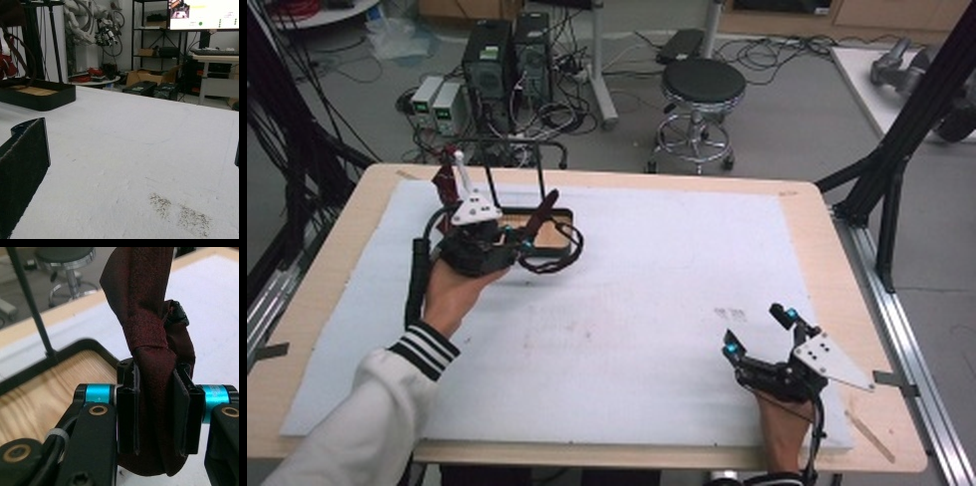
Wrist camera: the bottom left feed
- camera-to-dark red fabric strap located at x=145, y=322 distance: 8.3 cm
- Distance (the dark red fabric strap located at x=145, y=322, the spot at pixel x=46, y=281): 193.3 cm
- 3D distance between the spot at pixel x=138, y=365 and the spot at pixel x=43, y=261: 117.9 cm
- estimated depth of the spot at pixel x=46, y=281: 178.6 cm
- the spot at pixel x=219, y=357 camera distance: 29.2 cm
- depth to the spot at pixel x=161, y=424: 8.6 cm
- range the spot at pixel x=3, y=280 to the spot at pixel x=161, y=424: 212.9 cm
